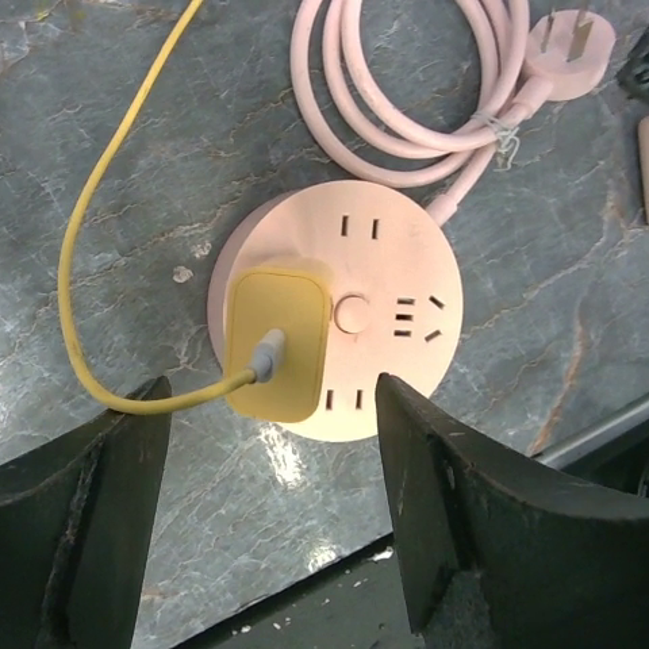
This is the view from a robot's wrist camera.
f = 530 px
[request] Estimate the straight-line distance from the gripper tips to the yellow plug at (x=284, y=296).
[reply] 0.029 meters
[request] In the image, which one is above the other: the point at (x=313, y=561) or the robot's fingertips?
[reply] the robot's fingertips
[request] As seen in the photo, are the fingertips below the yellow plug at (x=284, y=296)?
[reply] yes
